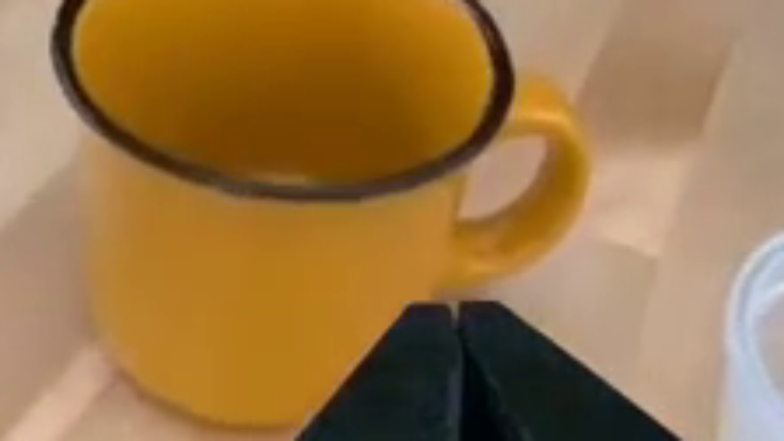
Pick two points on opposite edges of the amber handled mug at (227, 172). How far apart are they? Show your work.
Actual span ≈ 12.1 cm
Edges: (88, 270), (473, 2)
Span in the image = sqrt((473 - 88)^2 + (270 - 2)^2) = 469 px
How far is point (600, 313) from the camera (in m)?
0.35
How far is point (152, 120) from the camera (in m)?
0.31
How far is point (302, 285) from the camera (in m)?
0.26
